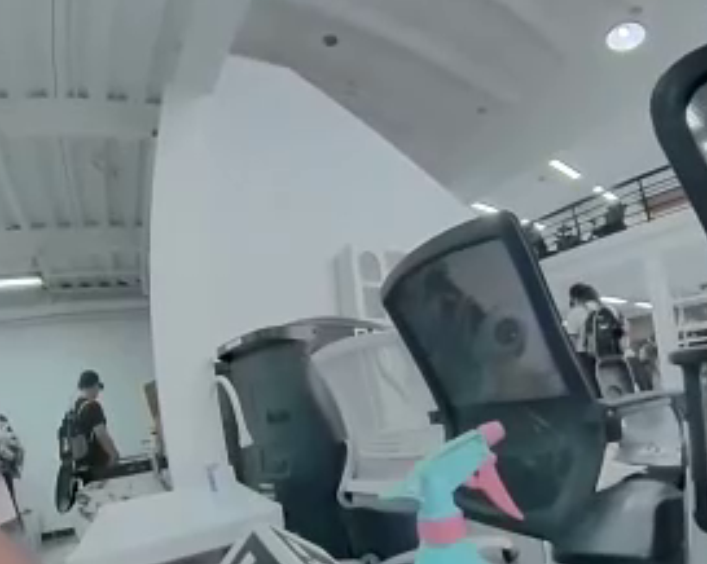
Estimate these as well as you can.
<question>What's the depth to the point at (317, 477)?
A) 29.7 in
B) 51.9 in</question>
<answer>B)</answer>
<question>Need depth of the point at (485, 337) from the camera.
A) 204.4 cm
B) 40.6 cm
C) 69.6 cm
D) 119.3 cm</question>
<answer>C)</answer>
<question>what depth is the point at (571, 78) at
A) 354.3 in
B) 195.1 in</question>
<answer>B)</answer>
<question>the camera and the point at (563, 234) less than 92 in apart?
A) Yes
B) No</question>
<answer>B)</answer>
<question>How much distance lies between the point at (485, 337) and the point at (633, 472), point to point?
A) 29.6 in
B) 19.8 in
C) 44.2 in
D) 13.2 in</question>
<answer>B)</answer>
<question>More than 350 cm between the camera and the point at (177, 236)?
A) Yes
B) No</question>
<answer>B)</answer>
